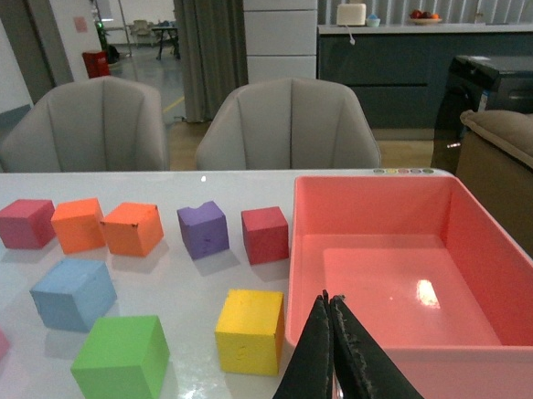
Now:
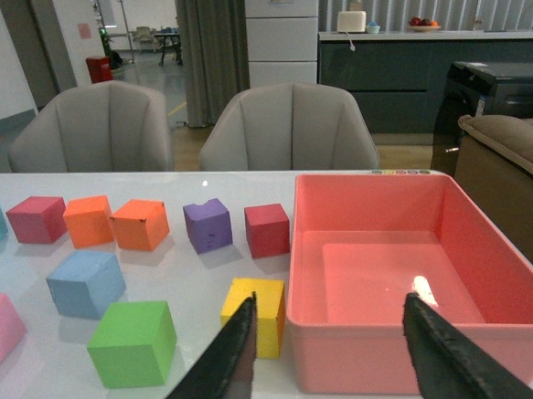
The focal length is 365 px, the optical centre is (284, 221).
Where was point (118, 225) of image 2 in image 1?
[109, 229]
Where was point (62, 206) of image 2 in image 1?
[51, 210]
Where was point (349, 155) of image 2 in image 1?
[350, 153]
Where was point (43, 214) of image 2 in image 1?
[30, 218]
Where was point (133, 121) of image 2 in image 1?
[128, 119]
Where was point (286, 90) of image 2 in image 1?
[285, 86]
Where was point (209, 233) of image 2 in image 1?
[205, 238]
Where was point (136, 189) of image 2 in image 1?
[130, 190]
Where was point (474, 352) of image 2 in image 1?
on the gripper
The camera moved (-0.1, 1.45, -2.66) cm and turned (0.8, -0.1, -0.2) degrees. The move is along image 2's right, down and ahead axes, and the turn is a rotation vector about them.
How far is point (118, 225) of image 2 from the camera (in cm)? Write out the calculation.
In image 1: (109, 229)
Lens distortion: small
With the camera's turn undone = (109, 229) rotated by (-0.8, 0.1, 0.2) degrees = (110, 233)
Shift in x = 110 - 118 = -8 px, too small to triangulate
Depth ~ 57.1 cm
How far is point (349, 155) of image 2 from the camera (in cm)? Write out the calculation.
In image 1: (350, 153)
Lens distortion: small
With the camera's turn undone = (350, 153) rotated by (-0.8, 0.1, 0.2) degrees = (351, 158)
Shift in y = 158 - 155 = 3 px, too small to triangulate
Depth ~ 101.8 cm
